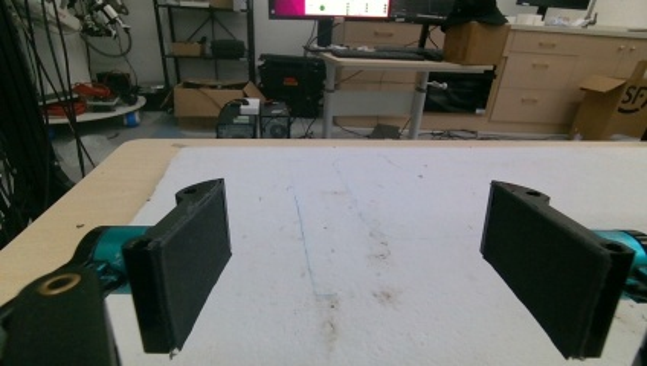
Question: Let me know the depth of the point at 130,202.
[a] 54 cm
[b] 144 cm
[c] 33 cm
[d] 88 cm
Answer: [c]

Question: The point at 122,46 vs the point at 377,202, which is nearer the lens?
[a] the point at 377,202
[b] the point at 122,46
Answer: [a]

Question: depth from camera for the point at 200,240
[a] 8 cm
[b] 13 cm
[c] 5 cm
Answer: [a]

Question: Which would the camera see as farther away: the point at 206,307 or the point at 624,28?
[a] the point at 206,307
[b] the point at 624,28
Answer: [b]

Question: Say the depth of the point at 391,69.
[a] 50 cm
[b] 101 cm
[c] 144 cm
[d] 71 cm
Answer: [c]

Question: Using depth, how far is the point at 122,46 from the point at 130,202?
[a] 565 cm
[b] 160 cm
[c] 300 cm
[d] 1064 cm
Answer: [c]

